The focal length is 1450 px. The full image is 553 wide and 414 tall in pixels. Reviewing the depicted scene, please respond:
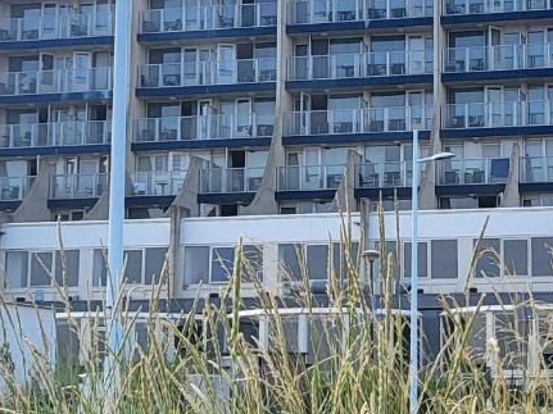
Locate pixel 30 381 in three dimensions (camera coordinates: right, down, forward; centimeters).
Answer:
(-90, 64, 543)

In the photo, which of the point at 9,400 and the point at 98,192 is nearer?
the point at 9,400

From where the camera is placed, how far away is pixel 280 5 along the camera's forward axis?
178 ft

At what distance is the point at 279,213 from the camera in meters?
51.5

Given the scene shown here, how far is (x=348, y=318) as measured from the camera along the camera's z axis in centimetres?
398

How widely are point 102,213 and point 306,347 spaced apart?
4538 centimetres

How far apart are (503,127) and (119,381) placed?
47.7 metres

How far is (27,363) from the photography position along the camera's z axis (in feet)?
18.1

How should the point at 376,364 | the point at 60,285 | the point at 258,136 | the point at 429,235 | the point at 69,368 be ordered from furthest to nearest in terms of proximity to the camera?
the point at 258,136 > the point at 429,235 > the point at 69,368 > the point at 60,285 > the point at 376,364

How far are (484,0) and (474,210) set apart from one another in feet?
34.5

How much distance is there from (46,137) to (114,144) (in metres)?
41.5

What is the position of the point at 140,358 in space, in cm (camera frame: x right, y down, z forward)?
(-40, 44, 434)

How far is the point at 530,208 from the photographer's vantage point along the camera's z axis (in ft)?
143

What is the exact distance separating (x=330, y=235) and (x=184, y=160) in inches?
1992

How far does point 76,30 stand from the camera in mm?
57390

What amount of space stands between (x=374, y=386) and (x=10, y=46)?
182ft

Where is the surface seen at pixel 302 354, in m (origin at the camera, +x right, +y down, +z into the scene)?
(0.09, 0.52, 5.15)

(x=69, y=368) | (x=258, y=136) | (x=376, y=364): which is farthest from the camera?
(x=258, y=136)

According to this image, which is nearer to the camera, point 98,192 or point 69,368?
point 69,368

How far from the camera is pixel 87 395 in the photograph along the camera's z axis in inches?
196

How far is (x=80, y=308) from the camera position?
25.2 meters

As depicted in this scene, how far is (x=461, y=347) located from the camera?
3733mm

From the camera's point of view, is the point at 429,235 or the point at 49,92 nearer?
the point at 429,235
